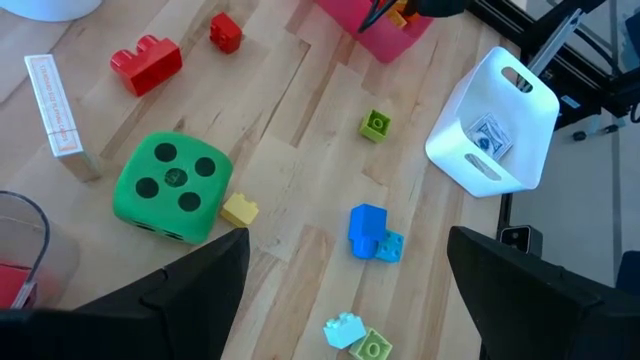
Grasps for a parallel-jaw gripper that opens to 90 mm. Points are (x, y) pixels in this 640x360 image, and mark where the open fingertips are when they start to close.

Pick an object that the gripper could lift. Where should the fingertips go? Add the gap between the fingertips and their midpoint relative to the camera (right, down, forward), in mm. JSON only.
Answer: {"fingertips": [[353, 119], [388, 137]], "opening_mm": 55, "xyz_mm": [65, -73, 439]}

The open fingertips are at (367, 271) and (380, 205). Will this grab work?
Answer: Yes

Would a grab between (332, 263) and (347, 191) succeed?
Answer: No

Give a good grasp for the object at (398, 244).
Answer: [[362, 199], [384, 272]]

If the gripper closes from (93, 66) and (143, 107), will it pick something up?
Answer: No

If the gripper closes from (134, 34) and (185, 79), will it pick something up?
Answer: Yes

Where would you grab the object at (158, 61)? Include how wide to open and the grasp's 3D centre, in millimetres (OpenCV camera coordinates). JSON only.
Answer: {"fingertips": [[125, 46], [167, 86]], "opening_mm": 61, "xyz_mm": [-193, -127, 351]}

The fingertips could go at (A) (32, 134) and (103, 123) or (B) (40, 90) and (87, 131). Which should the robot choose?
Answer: A

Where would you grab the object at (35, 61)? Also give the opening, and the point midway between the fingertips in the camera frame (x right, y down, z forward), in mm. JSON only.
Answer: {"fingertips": [[38, 126], [94, 116]], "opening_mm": 41, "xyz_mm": [-225, -55, 282]}

